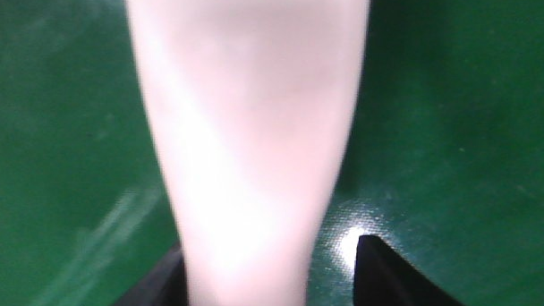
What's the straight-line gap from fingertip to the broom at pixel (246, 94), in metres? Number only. 0.060
